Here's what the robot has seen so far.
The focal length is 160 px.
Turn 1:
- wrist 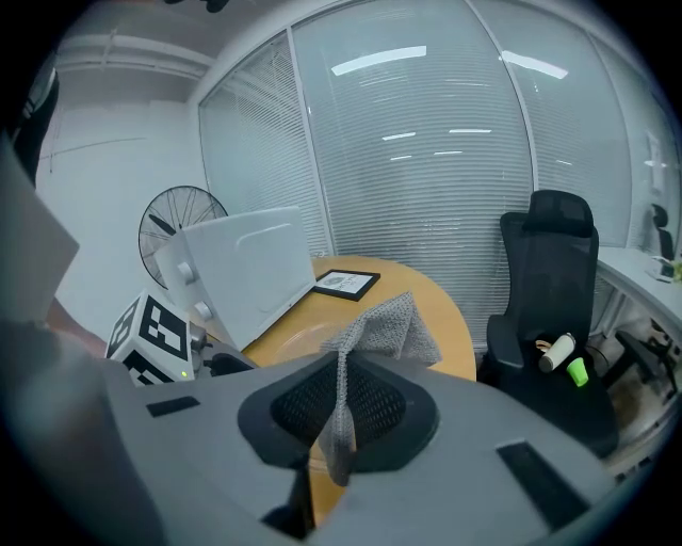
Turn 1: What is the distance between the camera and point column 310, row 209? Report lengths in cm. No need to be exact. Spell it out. eighty-eight centimetres
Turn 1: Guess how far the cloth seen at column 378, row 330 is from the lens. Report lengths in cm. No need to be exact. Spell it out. eleven centimetres
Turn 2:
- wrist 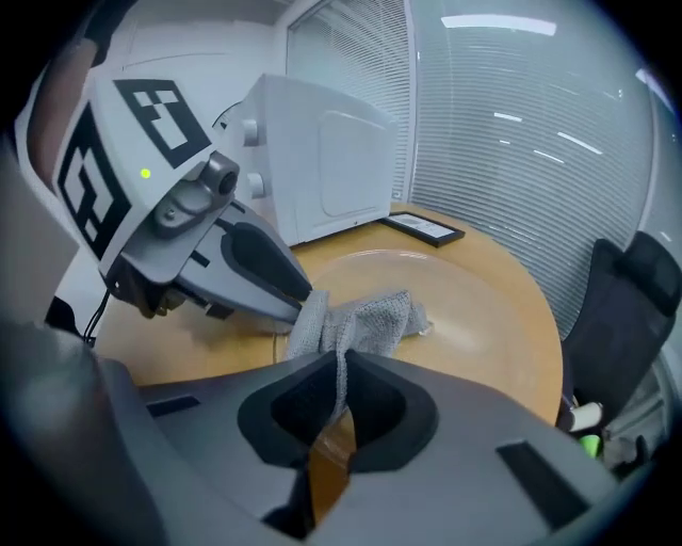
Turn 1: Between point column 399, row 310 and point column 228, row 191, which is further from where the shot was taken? point column 228, row 191
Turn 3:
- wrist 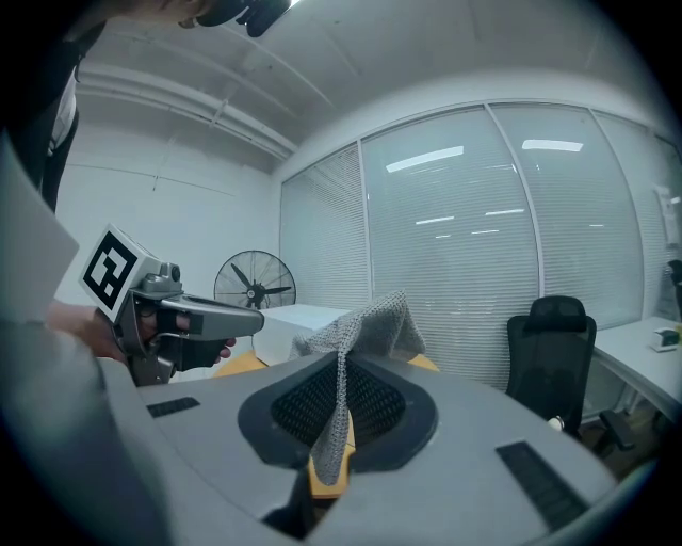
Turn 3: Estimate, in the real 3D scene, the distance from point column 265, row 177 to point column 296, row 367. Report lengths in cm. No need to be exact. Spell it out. two hundred thirty-eight centimetres
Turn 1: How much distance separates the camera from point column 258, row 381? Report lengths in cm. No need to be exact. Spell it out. six centimetres
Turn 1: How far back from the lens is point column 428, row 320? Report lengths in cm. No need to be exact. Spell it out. twenty-nine centimetres
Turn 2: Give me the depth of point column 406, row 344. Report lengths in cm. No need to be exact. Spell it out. thirteen centimetres
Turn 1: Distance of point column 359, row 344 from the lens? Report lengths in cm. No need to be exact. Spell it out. eleven centimetres
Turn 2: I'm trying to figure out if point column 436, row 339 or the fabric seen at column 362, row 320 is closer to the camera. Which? the fabric seen at column 362, row 320
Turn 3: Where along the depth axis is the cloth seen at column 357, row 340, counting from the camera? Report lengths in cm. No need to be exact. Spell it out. eleven centimetres
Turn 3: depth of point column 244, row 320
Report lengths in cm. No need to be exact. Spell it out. fourteen centimetres
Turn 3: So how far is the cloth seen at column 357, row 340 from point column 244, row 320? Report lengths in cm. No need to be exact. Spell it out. eleven centimetres
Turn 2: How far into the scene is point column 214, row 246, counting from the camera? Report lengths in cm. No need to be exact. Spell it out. nine centimetres
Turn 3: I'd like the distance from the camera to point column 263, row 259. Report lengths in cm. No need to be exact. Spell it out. one hundred thirty-four centimetres
